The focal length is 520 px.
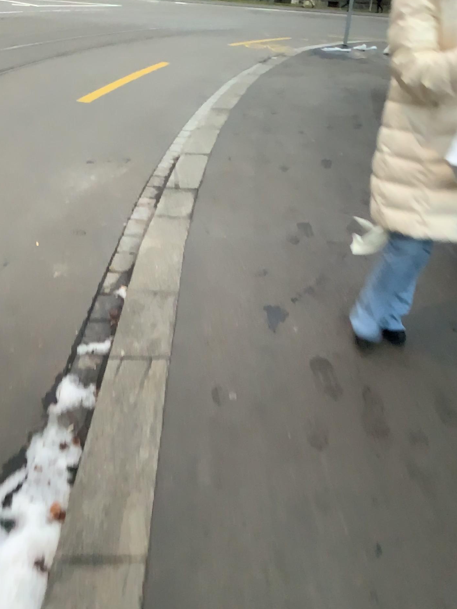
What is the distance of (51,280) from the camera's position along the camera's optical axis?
2.63 metres

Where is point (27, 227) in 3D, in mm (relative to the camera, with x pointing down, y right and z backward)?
(-473, -1232, -3147)

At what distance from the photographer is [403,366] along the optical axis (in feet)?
6.72

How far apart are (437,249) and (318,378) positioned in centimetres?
102

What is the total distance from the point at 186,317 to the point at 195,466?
2.63 ft

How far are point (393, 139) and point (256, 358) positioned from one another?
938 millimetres

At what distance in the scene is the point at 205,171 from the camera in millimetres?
4045

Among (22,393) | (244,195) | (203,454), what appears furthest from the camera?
(244,195)

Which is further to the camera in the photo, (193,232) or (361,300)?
(193,232)

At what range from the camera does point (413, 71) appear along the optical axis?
1479mm

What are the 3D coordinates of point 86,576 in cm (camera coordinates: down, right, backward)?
(69, -36, -131)

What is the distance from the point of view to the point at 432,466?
1.64 metres

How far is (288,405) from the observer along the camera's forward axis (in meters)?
1.83

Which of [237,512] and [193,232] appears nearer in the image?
[237,512]

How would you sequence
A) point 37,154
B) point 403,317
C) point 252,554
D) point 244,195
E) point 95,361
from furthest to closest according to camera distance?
point 37,154
point 244,195
point 403,317
point 95,361
point 252,554

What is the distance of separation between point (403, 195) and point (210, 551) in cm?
121

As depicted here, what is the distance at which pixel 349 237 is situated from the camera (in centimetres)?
300

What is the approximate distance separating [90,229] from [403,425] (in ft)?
7.14

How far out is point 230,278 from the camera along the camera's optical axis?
8.38ft

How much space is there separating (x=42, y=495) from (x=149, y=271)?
1281 mm

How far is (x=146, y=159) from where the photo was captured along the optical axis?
431 centimetres

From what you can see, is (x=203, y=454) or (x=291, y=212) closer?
(x=203, y=454)

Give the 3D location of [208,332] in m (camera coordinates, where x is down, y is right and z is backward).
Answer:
(0.12, -0.09, -2.17)
